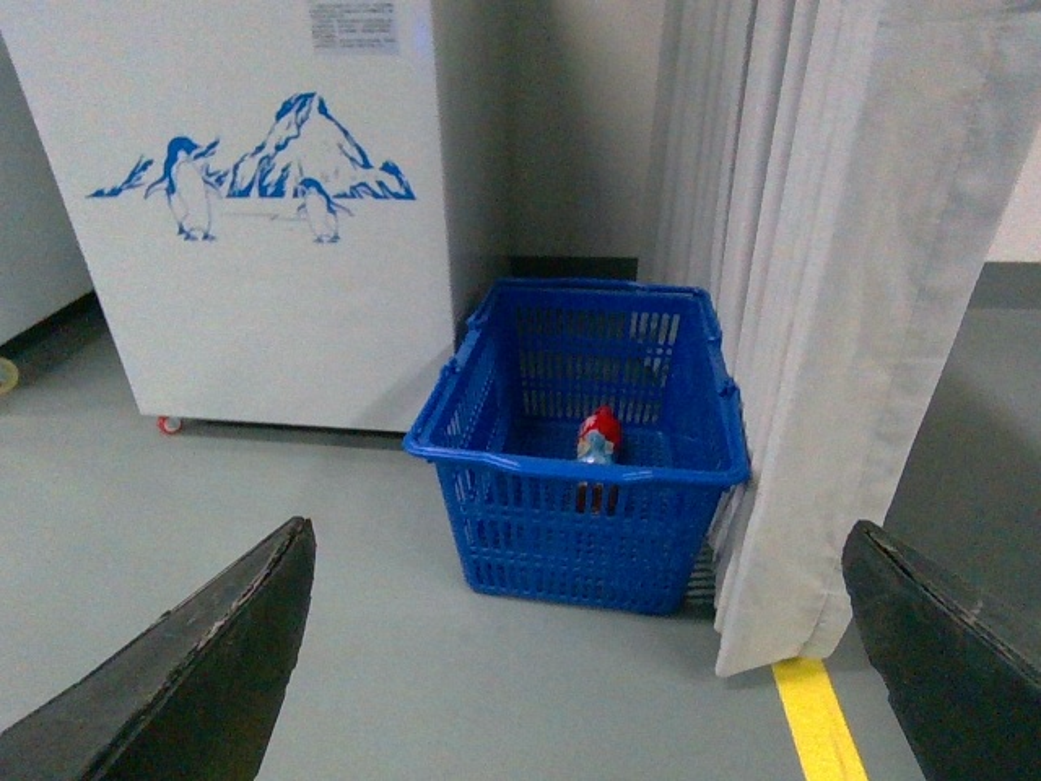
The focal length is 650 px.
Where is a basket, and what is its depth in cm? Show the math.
Pixel: (553, 521)
Edges: (414, 423), (748, 460)
Apparent size = √((748 − 414)² + (460 − 423)²) = 336 px
Physical size ≈ 31.4 cm
Depth = focal length × physical size ÷ apparent size = 650 × 31.4 ÷ 336 = 60.7 cm
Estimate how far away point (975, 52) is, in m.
0.354
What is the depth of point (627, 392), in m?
0.958
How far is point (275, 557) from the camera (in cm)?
8.6
